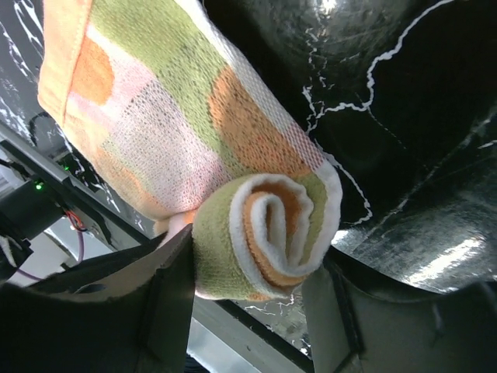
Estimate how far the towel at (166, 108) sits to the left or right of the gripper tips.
Left: 33 mm.
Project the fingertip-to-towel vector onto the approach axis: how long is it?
24 mm.
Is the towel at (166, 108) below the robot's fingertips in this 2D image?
No.
